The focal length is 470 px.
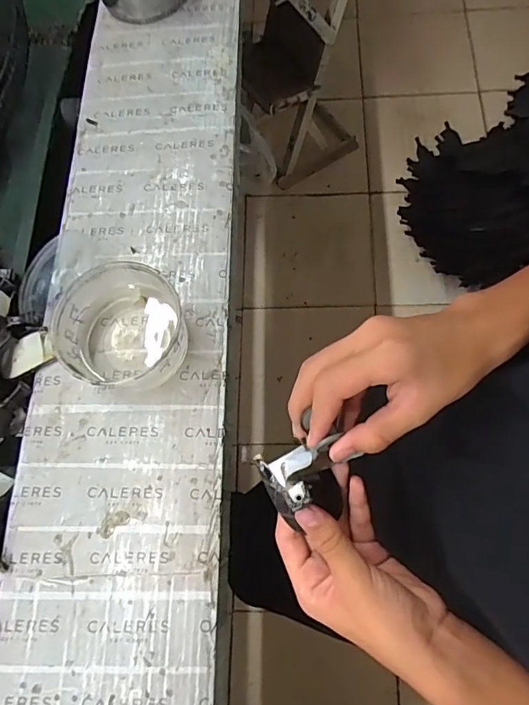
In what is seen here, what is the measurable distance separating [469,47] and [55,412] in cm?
207.5

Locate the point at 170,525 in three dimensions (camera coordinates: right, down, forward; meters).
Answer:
(-0.084, 0.155, 0.429)

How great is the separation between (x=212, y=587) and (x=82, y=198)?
1.454 ft

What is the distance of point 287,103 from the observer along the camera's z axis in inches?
51.88

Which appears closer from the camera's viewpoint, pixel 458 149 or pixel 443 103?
pixel 458 149

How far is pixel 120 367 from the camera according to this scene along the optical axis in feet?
1.552

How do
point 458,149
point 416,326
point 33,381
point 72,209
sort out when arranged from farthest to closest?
1. point 458,149
2. point 72,209
3. point 33,381
4. point 416,326

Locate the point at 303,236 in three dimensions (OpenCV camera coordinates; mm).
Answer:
(127, -378, 1512)

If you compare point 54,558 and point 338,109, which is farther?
point 338,109

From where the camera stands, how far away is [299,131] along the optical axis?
1.449 metres

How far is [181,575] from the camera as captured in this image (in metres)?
0.416

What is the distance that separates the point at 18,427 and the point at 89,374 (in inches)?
5.12

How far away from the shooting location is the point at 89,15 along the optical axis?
708mm

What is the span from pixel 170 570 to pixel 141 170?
43.7 cm

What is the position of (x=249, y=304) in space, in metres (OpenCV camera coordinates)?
(-0.046, -0.149, 1.440)

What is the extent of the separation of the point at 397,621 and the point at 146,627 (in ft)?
0.729

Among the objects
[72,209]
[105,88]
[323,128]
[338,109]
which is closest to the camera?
[72,209]

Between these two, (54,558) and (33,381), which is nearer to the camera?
(54,558)

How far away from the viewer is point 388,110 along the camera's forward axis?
164.7 centimetres

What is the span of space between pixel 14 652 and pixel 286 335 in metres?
1.069

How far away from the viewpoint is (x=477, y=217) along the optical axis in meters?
1.251

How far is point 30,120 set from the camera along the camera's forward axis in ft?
1.974

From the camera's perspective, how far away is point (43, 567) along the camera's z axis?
43.2cm
